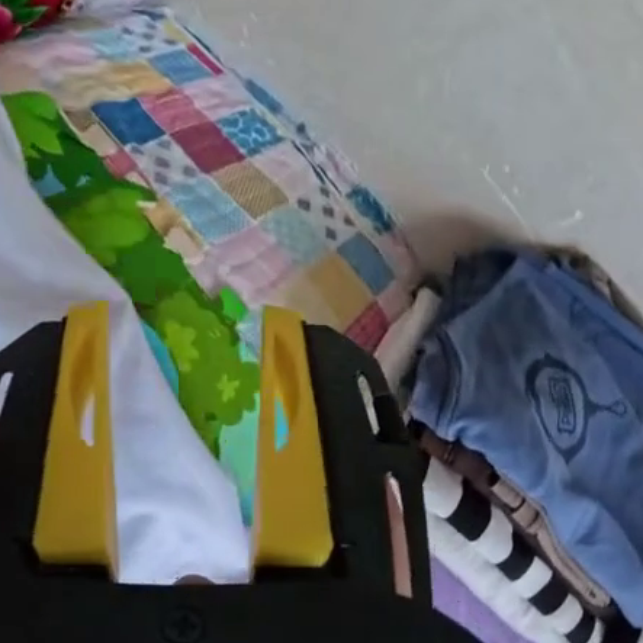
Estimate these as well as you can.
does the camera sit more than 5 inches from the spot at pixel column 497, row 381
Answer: Yes.
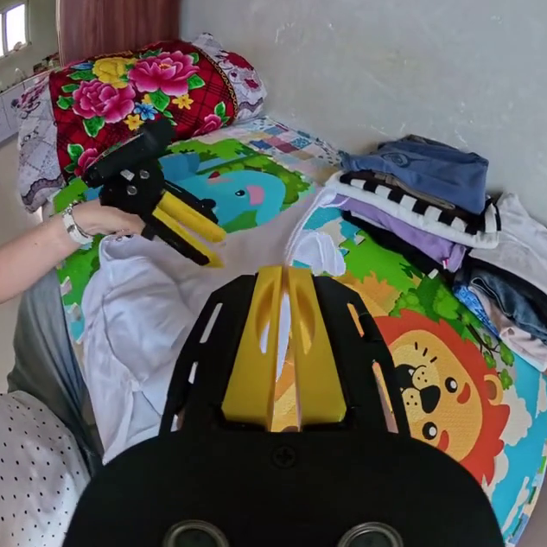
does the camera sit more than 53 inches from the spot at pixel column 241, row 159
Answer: No.
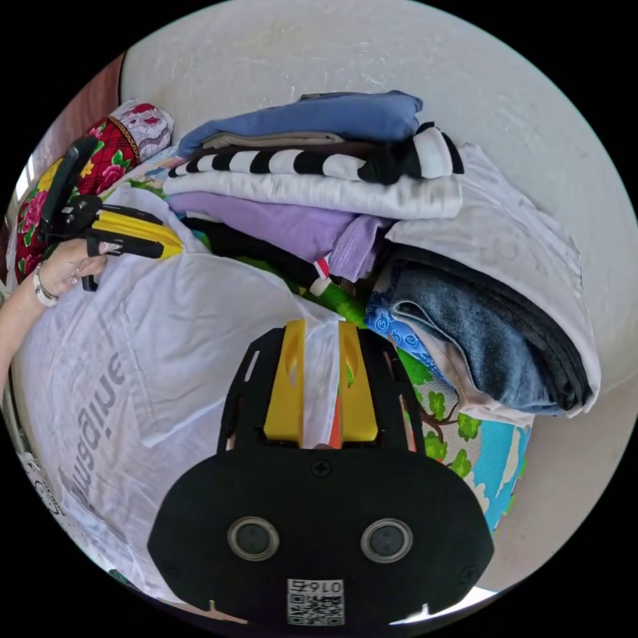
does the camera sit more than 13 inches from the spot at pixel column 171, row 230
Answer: No.
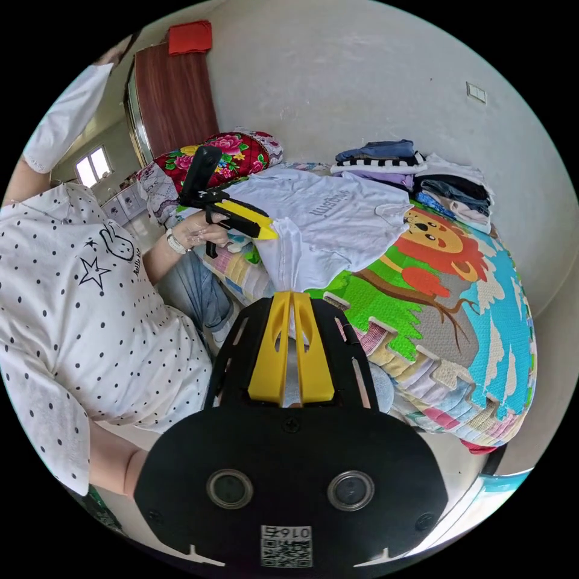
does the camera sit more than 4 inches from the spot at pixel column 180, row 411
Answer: Yes.
